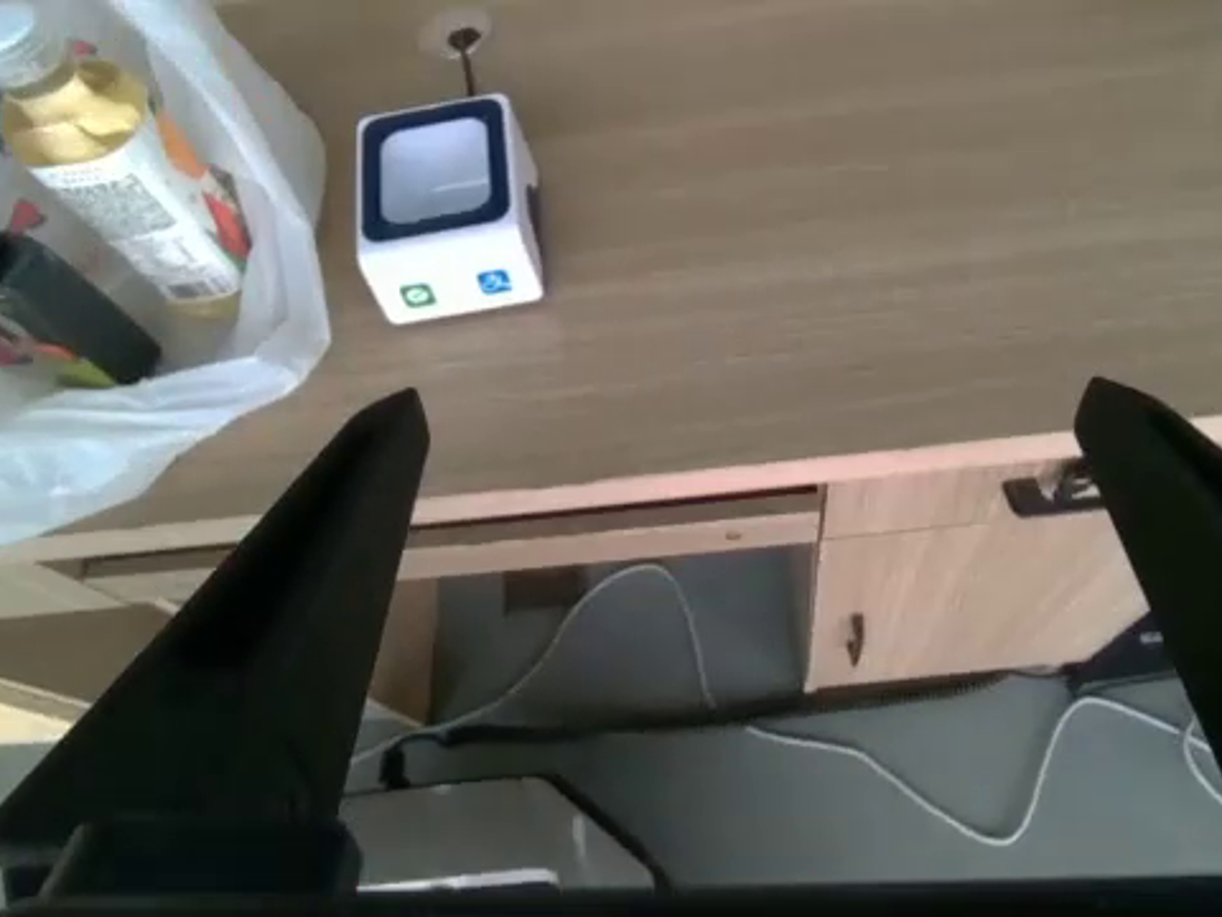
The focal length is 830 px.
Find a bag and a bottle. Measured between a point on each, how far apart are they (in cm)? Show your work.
Bag: at (8, 457), depth ≈ 37.6 cm
Bottle: at (105, 151), depth ≈ 41.1 cm
Gap in the image plane ≈ 15.4 cm
Depth gap = 41.1 - 37.6 = 3.5 cm
Straight-line distance = √(gap in the image plane² + depth gap²) = √(15.4² + 3.5²) = 15.8 cm
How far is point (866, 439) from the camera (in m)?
0.428
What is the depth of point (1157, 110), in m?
0.523
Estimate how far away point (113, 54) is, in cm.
52.8
